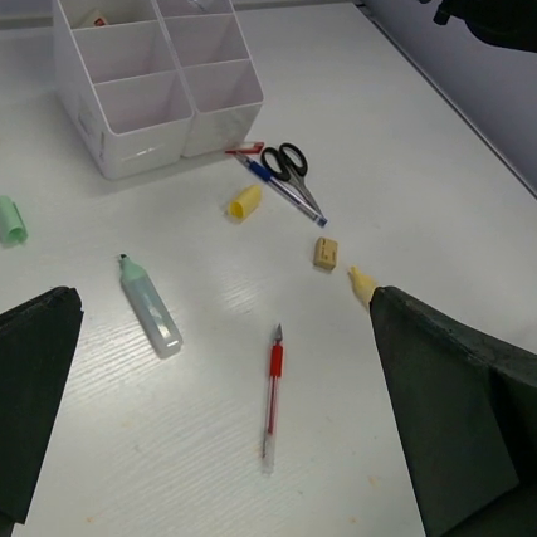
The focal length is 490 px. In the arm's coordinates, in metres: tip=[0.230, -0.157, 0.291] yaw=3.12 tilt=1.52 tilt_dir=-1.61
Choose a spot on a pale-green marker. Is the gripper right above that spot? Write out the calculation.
Pale-green marker: at (149, 307)
Spot straight below the gripper: (128, 474)
Gap right in the picture: about -0.001 m
Gap up in the picture: about 0.137 m
Picture right, in the arm's axes = (cos(yaw), sin(yaw)) = (cos(3.12), sin(3.12)) = (-1.000, 0.022)
Picture up, in the arm's axes = (-sin(yaw), cos(yaw)) = (-0.022, -1.000)
Move = gap right * picture right + gap up * picture up = -0.001 * (-1.000, 0.022) + 0.137 * (-0.022, -1.000) = (-0.002, -0.137) m
Goal = tip + move = (0.230, -0.157) + (-0.002, -0.137) = (0.228, -0.294) m
Length of the move = sqrt((-0.002)^2 + (-0.137)^2) = 0.137 m
Lined up (within 0.02 m)? 0.137 >= 0.02, so no
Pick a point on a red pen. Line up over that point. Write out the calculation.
Red pen: at (278, 354)
Spot straight below the gripper: (128, 474)
Gap right in the picture: about 0.123 m
Gap up in the picture: about 0.109 m
Picture right, in the arm's axes = (cos(yaw), sin(yaw)) = (cos(3.12), sin(3.12)) = (-1.000, 0.022)
Picture up, in the arm's axes = (-sin(yaw), cos(yaw)) = (-0.022, -1.000)
Move = gap right * picture right + gap up * picture up = 0.123 * (-1.000, 0.022) + 0.109 * (-0.022, -1.000) = (-0.125, -0.106) m
Goal = tip + move = (0.230, -0.157) + (-0.125, -0.106) = (0.105, -0.263) m
Length of the move = sqrt((-0.125)^2 + (-0.106)^2) = 0.164 m
Lined up already (within 0.02 m)? 0.164 >= 0.02, so no
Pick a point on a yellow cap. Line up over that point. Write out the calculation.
Yellow cap: at (244, 204)
Spot straight below the gripper: (128, 474)
Gap right in the picture: about 0.085 m
Gap up in the picture: about 0.268 m
Picture right, in the arm's axes = (cos(yaw), sin(yaw)) = (cos(3.12), sin(3.12)) = (-1.000, 0.022)
Picture up, in the arm's axes = (-sin(yaw), cos(yaw)) = (-0.022, -1.000)
Move = gap right * picture right + gap up * picture up = 0.085 * (-1.000, 0.022) + 0.268 * (-0.022, -1.000) = (-0.091, -0.266) m
Goal = tip + move = (0.230, -0.157) + (-0.091, -0.266) = (0.139, -0.423) m
Length of the move = sqrt((-0.091)^2 + (-0.266)^2) = 0.281 m
Lined up already (within 0.02 m)? 0.281 >= 0.02, so no
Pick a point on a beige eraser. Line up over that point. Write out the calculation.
Beige eraser: at (325, 257)
Spot straight below the gripper: (128, 474)
Gap right in the picture: about 0.179 m
Gap up in the picture: about 0.225 m
Picture right, in the arm's axes = (cos(yaw), sin(yaw)) = (cos(3.12), sin(3.12)) = (-1.000, 0.022)
Picture up, in the arm's axes = (-sin(yaw), cos(yaw)) = (-0.022, -1.000)
Move = gap right * picture right + gap up * picture up = 0.179 * (-1.000, 0.022) + 0.225 * (-0.022, -1.000) = (-0.184, -0.221) m
Goal = tip + move = (0.230, -0.157) + (-0.184, -0.221) = (0.046, -0.378) m
Length of the move = sqrt((-0.184)^2 + (-0.221)^2) = 0.288 m
Lined up already (within 0.02 m)? 0.288 >= 0.02, so no
